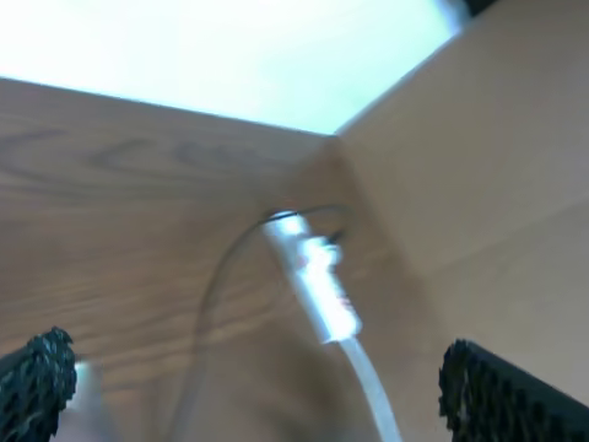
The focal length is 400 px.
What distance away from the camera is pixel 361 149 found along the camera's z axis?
100.4 cm

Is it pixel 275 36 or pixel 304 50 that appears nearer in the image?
pixel 275 36

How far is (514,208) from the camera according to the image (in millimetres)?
827

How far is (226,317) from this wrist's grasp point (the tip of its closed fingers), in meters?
0.388

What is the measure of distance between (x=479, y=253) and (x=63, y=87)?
82.0 cm

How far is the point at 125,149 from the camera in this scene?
18.87 inches

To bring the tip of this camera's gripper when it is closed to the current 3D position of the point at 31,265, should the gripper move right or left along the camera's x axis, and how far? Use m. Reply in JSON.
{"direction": "left", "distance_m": 0.219}

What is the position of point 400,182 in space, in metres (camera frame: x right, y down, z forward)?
(0.245, -0.090, 0.955)

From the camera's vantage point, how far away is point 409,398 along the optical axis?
2.238 ft

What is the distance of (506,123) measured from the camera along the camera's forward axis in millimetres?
820

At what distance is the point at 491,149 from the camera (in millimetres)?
840

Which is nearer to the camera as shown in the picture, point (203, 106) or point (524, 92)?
point (203, 106)

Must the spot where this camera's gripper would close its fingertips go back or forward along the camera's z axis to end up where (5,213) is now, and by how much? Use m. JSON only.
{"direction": "forward", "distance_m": 0.236}

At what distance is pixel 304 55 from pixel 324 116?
280 mm

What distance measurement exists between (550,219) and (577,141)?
0.146m

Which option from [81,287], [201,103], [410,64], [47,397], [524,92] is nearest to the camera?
[47,397]

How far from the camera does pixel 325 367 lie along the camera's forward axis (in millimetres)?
559

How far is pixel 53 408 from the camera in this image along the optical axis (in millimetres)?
89

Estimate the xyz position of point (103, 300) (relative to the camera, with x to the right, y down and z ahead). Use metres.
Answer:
(-0.180, 0.075, 0.361)

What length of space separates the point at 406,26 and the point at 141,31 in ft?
1.624

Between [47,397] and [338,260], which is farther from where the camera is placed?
[338,260]

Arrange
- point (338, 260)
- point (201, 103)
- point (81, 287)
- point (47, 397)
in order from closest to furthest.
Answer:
1. point (47, 397)
2. point (81, 287)
3. point (201, 103)
4. point (338, 260)

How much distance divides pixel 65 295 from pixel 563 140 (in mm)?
850

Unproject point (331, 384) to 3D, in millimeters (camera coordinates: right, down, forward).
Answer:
(50, 224, 550)

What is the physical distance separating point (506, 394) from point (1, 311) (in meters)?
0.346

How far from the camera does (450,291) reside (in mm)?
920

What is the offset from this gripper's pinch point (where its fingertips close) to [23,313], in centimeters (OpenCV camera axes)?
(-21.0, 4.1, 20.8)
